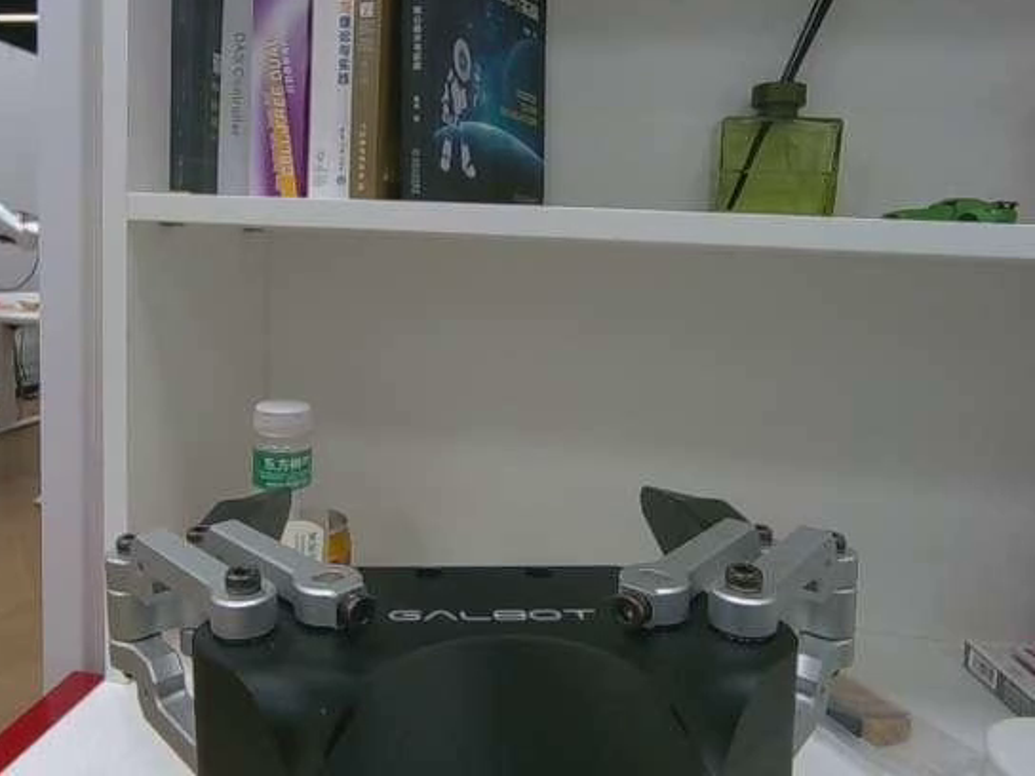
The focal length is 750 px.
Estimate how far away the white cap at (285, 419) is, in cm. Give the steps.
Physical span ≈ 4.1 cm
Opposite edges: (253, 419), (312, 419)
Span in the image = 312 − 253 = 59 px
Depth = focal length × physical span ÷ span in the image = 750 × 4.1 ÷ 59 = 52.1 cm
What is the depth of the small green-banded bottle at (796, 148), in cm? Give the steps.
Physical span ≈ 9.0 cm
Opposite edges: (719, 143), (839, 152)
Span in the image = √((839 − 719)² + (152 − 143)²) = 120 px
Depth = focal length × physical span ÷ span in the image = 750 × 9.0 ÷ 120 = 56.2 cm
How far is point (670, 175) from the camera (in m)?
0.64
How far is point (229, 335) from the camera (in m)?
0.64
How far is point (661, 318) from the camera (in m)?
0.66
